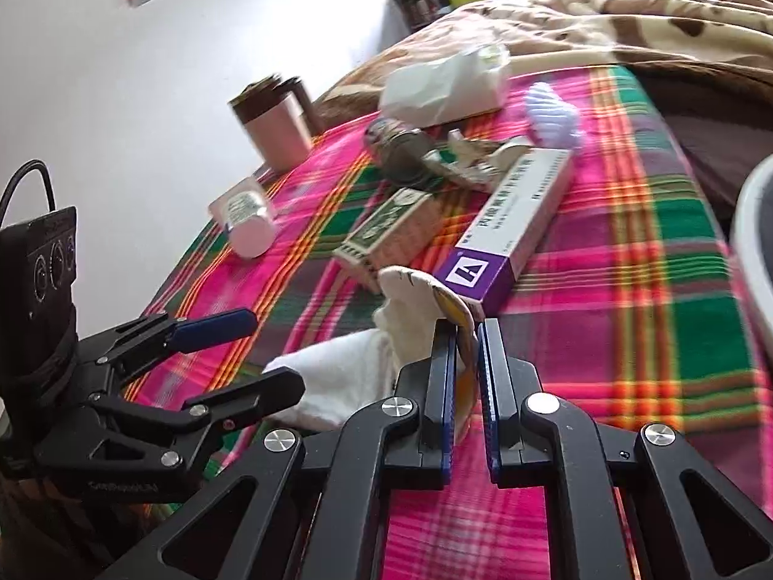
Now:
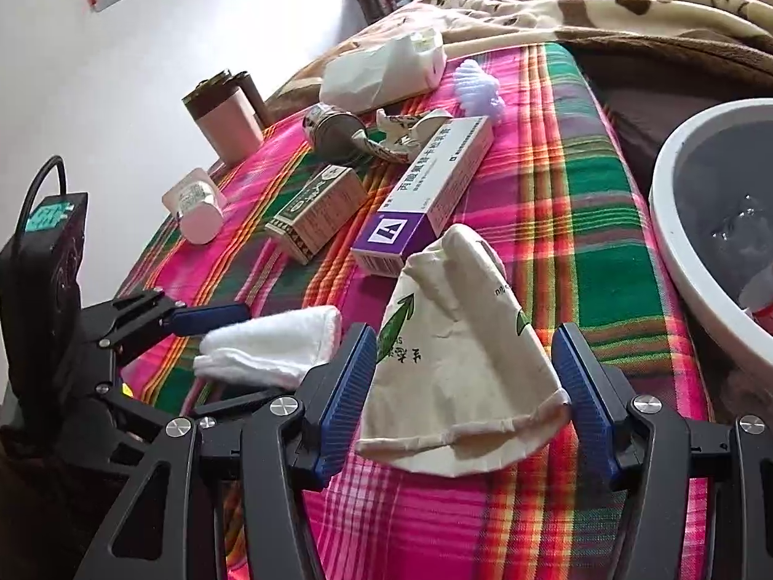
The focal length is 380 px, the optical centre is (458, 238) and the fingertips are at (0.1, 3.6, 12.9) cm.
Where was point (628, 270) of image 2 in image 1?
[722, 322]
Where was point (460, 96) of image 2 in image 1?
[536, 123]
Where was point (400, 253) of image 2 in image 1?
[480, 300]
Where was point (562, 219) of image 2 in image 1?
[654, 265]
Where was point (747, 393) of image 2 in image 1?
out of view
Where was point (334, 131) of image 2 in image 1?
[402, 150]
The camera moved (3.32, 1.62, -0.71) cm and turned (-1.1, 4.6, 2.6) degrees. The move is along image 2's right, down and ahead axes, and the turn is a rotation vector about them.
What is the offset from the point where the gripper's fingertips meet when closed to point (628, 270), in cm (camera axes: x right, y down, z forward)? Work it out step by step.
Same point in image 1: (722, 322)
Lens distortion: too large to triangulate
Depth by eye ≈ 15.7 cm
Right of the camera ≈ 7.6 cm
Down from the camera ≈ 1.4 cm
Offset = (right, down, depth) − fingertips = (7.6, 1.4, 15.7) − (0.1, 3.6, 12.9) = (7.5, -2.2, 2.8) cm
Is that point where the fingertips would close? no
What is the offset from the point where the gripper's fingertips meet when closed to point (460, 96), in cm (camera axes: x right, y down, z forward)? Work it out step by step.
Same point in image 1: (536, 123)
Lens distortion: too large to triangulate
Depth by eye ≈ 28.9 cm
Right of the camera ≈ 0.1 cm
Down from the camera ≈ -11.3 cm
Offset = (right, down, depth) − fingertips = (0.1, -11.3, 28.9) − (0.1, 3.6, 12.9) = (0.0, -14.9, 16.0) cm
Is that point where the fingertips would close? no
